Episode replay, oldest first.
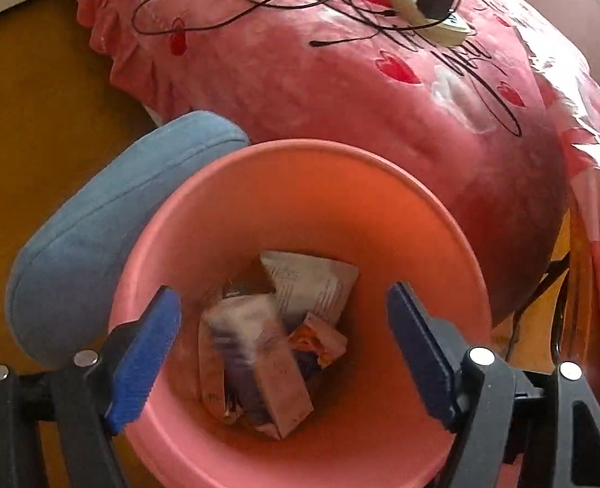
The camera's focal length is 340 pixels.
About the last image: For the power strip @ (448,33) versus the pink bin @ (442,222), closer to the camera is the pink bin.
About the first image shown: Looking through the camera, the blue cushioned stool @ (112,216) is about one hundred eighty-four millimetres away.
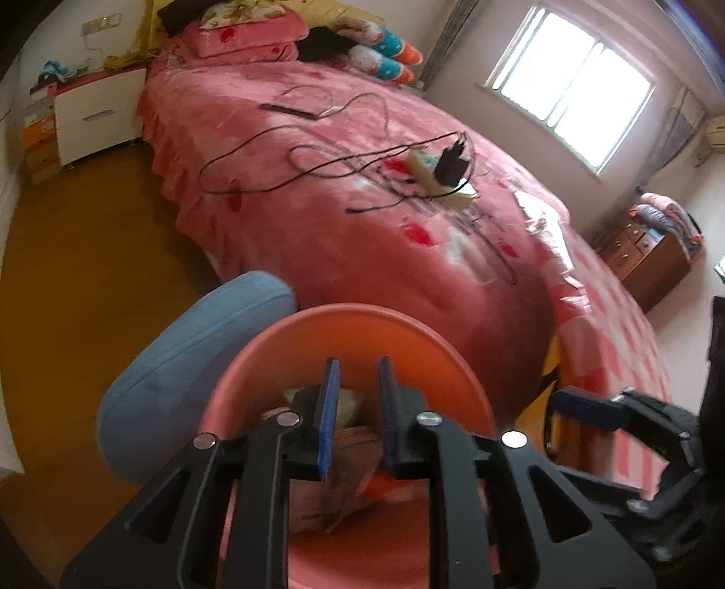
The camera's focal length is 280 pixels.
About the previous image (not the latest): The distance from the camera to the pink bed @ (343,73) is two hundred eighty-seven millimetres.
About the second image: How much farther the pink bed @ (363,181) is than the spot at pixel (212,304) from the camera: one hundred ninety-four millimetres.
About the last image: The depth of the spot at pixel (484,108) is two thousand seventy-seven millimetres.
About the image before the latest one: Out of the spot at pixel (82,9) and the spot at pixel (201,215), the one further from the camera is the spot at pixel (82,9).
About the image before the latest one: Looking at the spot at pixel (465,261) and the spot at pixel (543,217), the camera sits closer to the spot at pixel (465,261).
